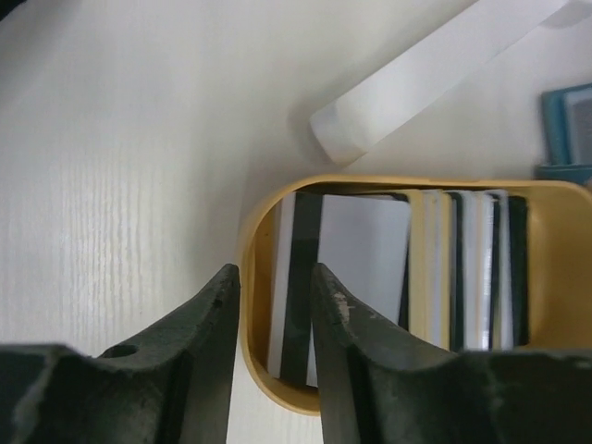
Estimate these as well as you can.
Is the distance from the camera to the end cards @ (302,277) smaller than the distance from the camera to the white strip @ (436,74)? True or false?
true
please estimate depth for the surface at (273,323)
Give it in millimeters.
It's 175 millimeters away.
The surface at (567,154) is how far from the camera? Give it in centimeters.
Roughly 24.2 centimeters from the viewpoint.
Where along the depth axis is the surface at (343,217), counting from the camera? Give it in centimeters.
Roughly 16.9 centimeters from the viewpoint.
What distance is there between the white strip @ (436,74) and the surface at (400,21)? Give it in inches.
Around 1.5 inches, point to point.
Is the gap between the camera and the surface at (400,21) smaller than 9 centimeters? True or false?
false
